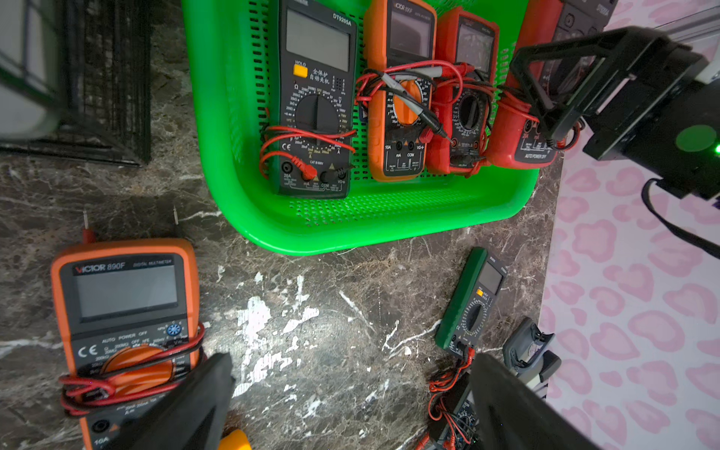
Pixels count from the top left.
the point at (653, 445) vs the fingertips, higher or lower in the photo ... Lower.
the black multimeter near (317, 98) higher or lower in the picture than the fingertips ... Higher.
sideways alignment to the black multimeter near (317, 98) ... 3cm left.
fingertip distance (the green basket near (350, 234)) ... 11cm.
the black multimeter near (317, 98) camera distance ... 23cm.
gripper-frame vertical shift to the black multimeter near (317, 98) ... 8cm up.
